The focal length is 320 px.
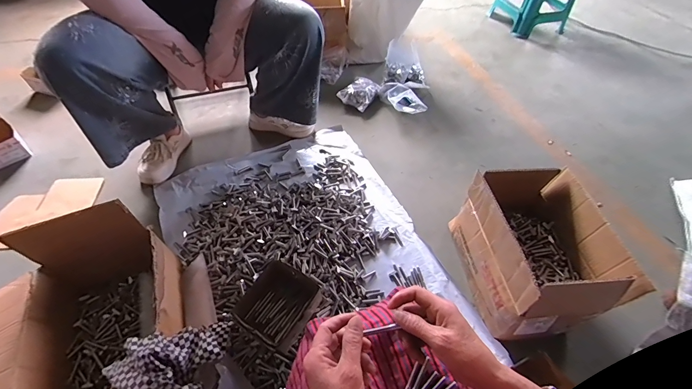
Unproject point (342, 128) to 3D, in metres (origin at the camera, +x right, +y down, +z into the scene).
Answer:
(-0.014, -0.274, 1.333)

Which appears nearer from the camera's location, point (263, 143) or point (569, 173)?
point (569, 173)

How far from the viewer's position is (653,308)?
35.91 inches

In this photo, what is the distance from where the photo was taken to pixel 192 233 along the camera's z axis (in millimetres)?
974

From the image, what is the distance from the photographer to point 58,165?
47.10 inches

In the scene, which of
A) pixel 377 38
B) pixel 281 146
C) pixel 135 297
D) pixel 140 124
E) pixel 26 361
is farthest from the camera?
pixel 377 38

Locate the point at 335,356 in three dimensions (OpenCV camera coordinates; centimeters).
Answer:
(-1.2, 18.7, 37.0)

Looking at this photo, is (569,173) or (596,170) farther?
(596,170)

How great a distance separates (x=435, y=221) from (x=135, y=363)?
33.76 inches

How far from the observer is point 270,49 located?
3.107ft

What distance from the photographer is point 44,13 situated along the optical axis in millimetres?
1865

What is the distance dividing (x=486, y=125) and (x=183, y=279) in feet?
4.224

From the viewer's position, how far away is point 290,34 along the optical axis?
0.907 metres

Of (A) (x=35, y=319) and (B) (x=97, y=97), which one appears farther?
(B) (x=97, y=97)

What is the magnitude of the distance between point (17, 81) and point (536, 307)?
2.280 metres

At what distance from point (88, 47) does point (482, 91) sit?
149.8 centimetres

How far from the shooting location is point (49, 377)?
66.4 centimetres

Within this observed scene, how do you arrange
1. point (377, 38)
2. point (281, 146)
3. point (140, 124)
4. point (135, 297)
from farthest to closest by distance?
point (377, 38) → point (281, 146) → point (140, 124) → point (135, 297)

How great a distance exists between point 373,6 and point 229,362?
154.0 centimetres

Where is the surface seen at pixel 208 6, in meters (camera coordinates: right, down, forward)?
(-0.415, -0.567, 0.973)

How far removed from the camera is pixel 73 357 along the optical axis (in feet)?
2.382

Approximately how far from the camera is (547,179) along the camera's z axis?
87.9cm

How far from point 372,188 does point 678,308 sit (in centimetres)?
84.3
